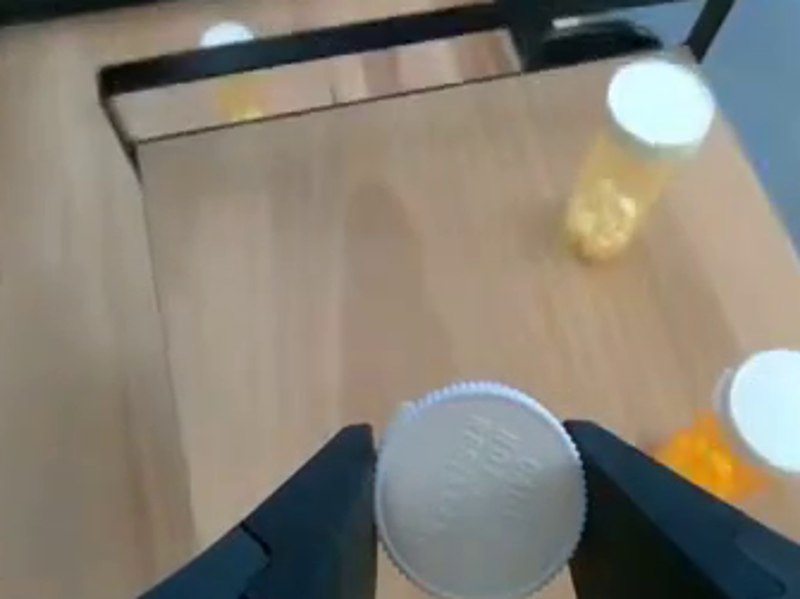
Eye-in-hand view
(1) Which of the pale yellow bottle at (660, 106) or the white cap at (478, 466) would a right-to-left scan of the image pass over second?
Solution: The white cap.
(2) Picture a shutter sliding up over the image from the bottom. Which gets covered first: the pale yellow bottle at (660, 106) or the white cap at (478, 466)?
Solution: The white cap.
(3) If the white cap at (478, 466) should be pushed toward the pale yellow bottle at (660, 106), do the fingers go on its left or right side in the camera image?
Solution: Left.
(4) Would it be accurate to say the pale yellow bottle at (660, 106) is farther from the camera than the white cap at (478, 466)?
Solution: Yes.
